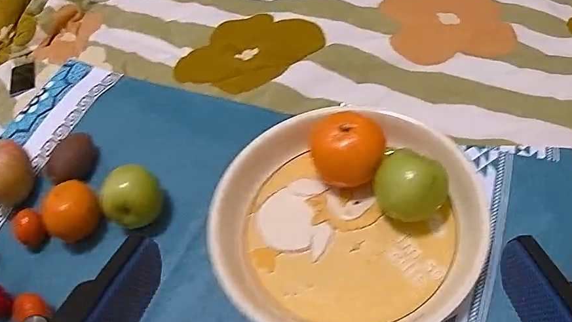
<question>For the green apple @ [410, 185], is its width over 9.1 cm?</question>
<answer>No.</answer>
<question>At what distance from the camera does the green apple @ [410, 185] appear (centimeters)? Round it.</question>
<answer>27 cm.</answer>
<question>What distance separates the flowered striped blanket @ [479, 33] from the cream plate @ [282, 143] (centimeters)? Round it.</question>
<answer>56 cm.</answer>
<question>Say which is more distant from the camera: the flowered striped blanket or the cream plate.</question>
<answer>The flowered striped blanket.</answer>
